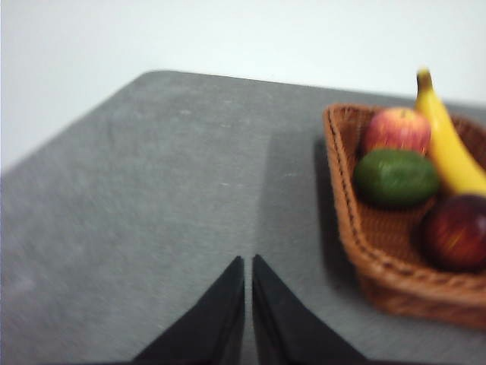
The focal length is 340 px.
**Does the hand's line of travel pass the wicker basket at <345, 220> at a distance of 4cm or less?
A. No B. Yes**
A.

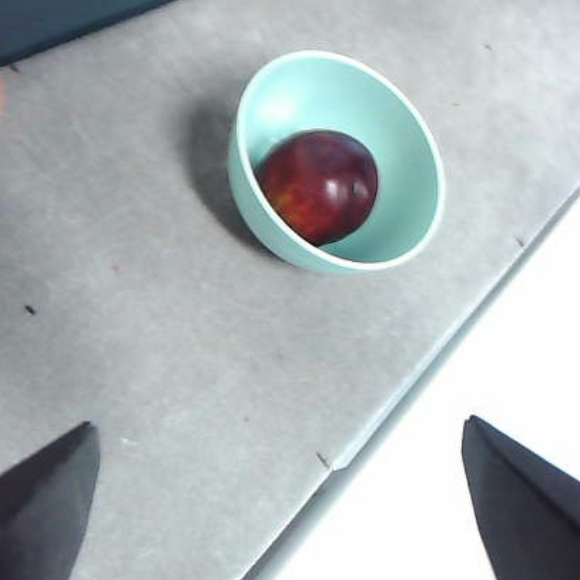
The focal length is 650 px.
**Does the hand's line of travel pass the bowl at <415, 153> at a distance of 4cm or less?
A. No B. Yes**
A.

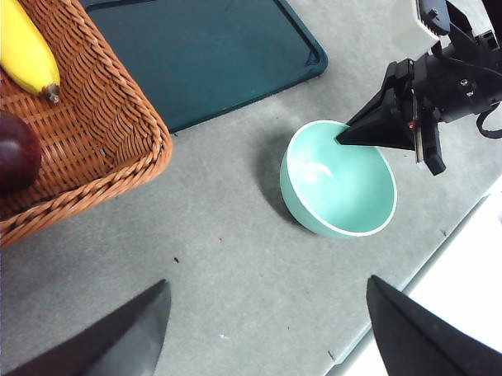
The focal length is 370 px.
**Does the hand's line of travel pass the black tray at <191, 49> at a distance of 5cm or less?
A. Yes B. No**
B.

